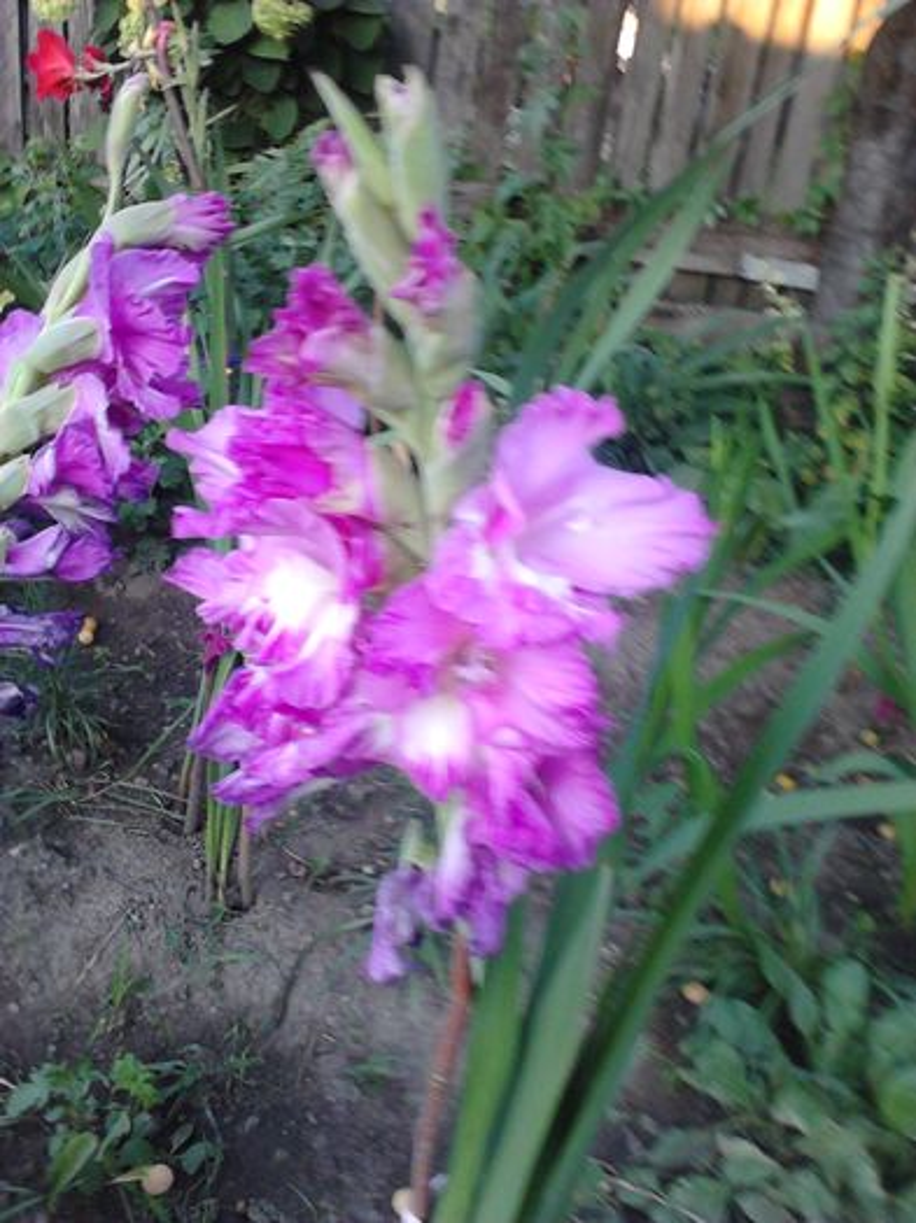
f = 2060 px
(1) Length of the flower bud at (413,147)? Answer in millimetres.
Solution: 61 millimetres
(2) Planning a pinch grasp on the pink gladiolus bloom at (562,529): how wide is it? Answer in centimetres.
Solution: 9.6 centimetres
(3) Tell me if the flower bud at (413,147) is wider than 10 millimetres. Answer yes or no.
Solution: yes
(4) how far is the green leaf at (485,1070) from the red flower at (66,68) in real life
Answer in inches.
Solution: 39.6 inches
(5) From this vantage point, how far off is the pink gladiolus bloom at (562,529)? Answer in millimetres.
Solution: 777 millimetres
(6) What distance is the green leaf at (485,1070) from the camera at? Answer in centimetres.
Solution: 86.3 centimetres
